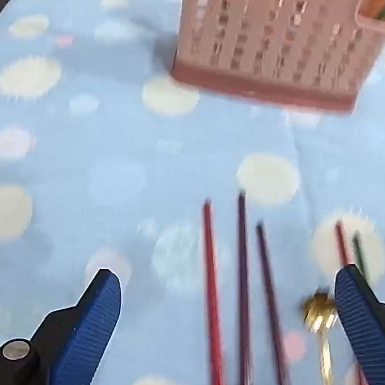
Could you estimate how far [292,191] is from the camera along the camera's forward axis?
29.4 cm

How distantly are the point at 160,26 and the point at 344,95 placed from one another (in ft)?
0.697

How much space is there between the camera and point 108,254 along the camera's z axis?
248 mm

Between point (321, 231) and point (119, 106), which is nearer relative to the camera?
point (321, 231)

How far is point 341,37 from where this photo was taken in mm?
282

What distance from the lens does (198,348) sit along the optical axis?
0.727 ft

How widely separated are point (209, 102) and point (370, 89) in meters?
0.191

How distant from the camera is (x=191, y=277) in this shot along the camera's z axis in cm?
24.7

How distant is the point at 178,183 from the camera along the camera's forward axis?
286 millimetres

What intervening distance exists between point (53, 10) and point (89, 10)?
44 millimetres

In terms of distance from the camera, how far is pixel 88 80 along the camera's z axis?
1.099 feet

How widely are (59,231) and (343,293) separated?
0.648ft

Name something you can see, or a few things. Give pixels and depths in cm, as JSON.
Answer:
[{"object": "small gold metal spoon", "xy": [328, 379], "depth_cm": 21.6}, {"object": "dotted blue cloth", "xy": [76, 152], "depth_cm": 29.0}, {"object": "pink slotted plastic holder", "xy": [281, 28], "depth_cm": 28.3}]

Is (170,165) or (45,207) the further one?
(170,165)

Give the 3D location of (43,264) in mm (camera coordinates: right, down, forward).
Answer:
(-99, 48, 237)

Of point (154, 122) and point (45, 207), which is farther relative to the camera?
point (154, 122)

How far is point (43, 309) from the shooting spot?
0.725 ft

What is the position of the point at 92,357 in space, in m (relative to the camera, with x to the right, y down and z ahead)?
(-0.027, 0.044, 0.094)
